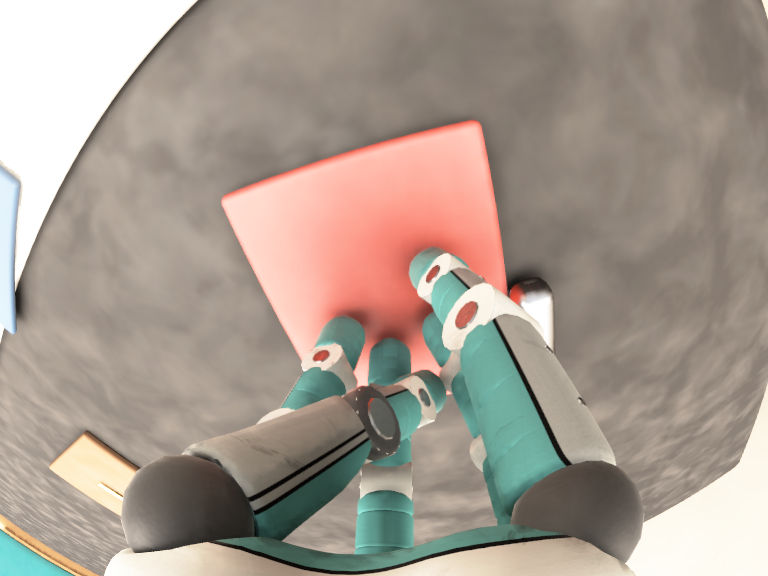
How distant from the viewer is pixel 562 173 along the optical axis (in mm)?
131

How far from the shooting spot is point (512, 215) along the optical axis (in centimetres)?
14.1

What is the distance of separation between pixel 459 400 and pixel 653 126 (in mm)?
136

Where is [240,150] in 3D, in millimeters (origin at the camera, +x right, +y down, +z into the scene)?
(-53, -51, 125)

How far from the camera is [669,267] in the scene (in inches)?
6.07

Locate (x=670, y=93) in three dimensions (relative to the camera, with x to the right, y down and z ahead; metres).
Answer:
(0.119, -0.081, 0.109)

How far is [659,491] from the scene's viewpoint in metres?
0.321

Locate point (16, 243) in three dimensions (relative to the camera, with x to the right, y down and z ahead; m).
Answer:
(-0.198, -0.024, 0.132)

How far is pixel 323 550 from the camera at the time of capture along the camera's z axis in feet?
1.128

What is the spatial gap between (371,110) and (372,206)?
0.035 metres

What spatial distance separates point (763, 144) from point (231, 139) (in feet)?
0.842

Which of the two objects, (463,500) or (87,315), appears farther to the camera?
(463,500)

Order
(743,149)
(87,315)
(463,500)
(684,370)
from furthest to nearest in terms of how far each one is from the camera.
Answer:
1. (463,500)
2. (684,370)
3. (87,315)
4. (743,149)

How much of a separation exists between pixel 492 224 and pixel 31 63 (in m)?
0.210

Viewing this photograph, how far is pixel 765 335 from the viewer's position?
0.615 feet

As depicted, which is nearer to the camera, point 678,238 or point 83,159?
point 83,159

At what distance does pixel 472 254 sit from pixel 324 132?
0.072 metres

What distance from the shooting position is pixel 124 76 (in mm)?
100

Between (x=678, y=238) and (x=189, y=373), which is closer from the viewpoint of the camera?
(x=678, y=238)

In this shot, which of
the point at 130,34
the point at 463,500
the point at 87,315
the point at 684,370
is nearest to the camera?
the point at 130,34

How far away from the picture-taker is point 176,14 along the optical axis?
0.091 m

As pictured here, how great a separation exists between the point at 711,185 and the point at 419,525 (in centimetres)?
34.4

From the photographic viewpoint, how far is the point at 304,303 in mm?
155
